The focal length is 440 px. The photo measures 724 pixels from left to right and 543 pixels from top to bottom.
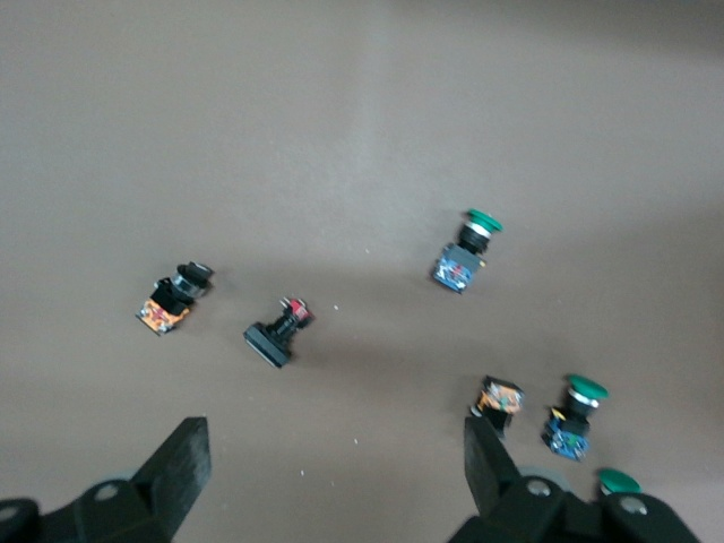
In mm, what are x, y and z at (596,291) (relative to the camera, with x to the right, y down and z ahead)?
(238, 19, 448)

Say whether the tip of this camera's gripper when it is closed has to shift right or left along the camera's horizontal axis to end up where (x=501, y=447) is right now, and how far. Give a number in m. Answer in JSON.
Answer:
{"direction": "right", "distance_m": 0.050}

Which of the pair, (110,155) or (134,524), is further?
(110,155)

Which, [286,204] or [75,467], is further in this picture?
[75,467]

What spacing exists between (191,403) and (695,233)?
551 mm

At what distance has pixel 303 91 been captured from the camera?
432mm

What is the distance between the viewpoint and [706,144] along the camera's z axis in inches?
17.05

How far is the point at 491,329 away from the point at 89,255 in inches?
16.63

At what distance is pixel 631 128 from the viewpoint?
1.417ft

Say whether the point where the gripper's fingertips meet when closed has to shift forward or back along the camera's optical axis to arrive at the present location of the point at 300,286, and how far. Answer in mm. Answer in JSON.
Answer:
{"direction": "forward", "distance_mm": 286}

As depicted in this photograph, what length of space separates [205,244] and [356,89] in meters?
0.218

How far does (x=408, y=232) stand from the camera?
0.444 m

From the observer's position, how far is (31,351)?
18.08 inches

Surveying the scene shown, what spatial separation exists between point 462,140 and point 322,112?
14.1 centimetres

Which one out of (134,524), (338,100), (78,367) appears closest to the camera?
(134,524)

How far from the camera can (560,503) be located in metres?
0.099

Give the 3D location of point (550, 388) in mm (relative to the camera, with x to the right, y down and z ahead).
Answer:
(195, 121, 458)

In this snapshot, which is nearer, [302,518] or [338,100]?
[338,100]

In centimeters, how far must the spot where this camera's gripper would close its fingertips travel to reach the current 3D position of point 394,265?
29.4

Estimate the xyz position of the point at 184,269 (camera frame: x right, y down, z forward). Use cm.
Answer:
(-17.5, -0.3, 42.6)

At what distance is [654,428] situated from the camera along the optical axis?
0.461m

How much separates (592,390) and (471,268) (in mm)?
172

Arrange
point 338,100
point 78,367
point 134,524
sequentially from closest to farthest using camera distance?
point 134,524 < point 338,100 < point 78,367

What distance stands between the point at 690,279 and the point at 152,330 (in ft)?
1.838

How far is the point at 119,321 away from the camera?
1.494ft

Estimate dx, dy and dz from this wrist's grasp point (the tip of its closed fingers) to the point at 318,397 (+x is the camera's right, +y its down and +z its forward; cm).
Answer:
(-3.8, 7.1, 29.7)

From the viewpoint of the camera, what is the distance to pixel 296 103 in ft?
1.421
